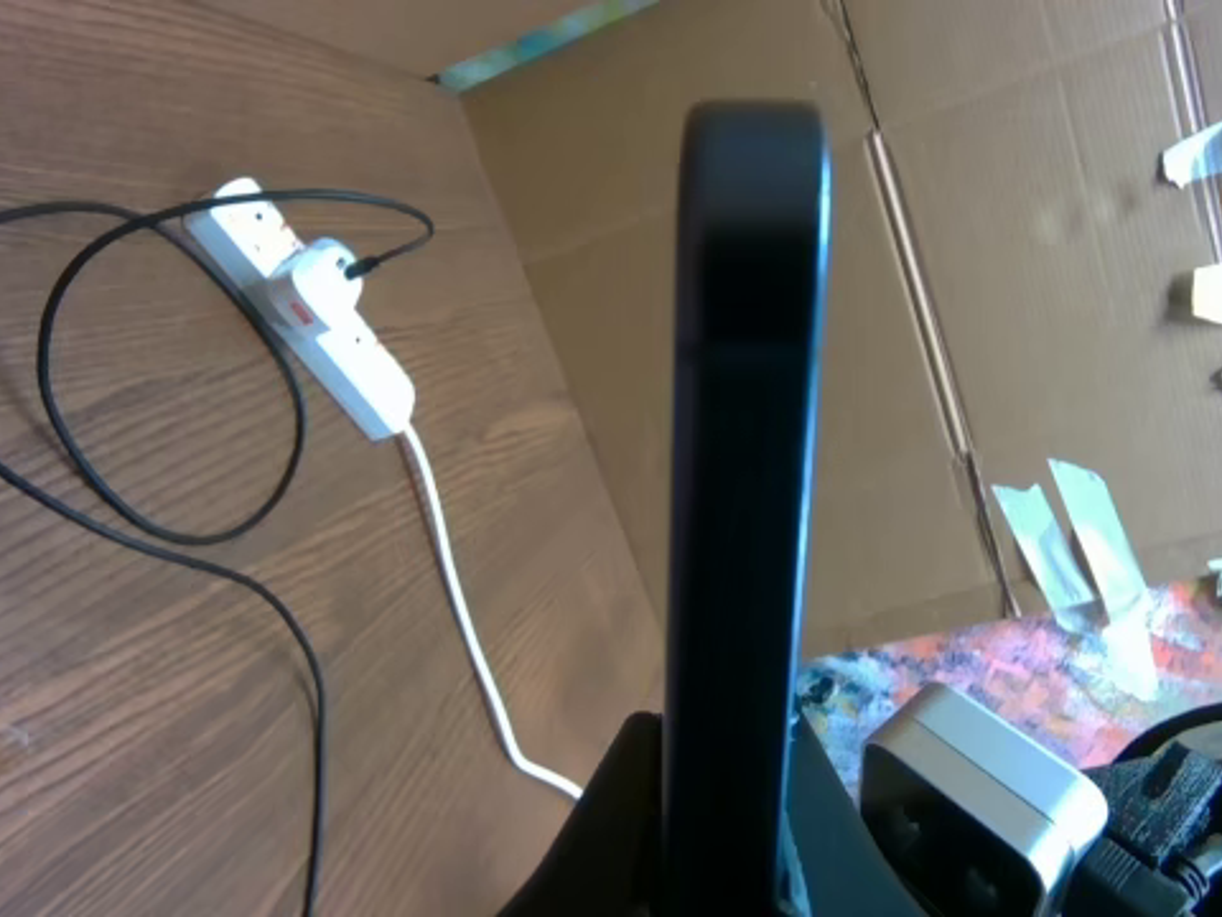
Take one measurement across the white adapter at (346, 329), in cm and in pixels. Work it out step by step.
True size ≈ 18.9 cm
Endpoints: (237, 204), (412, 406)
Apparent size = √((412 − 237)² + (406 − 204)²) = 267 px
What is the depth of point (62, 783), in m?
0.367
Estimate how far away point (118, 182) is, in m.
0.486
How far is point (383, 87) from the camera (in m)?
0.814
